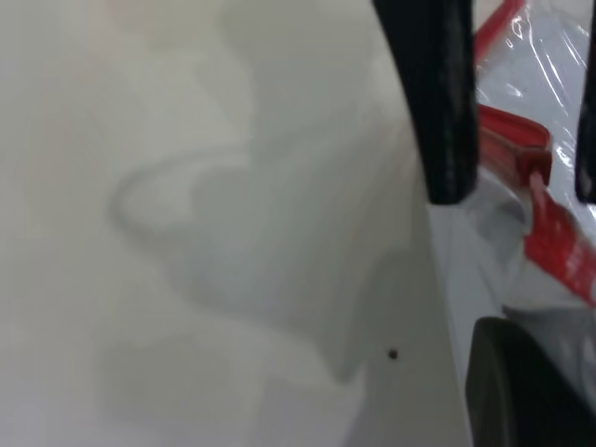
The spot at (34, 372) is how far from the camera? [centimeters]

22.4 centimeters

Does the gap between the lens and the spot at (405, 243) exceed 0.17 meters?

yes

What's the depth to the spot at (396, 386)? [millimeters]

224 millimeters

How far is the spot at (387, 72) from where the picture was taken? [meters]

0.313 meters

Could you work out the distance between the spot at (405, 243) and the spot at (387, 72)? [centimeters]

10.7 centimeters

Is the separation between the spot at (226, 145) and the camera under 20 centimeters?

no

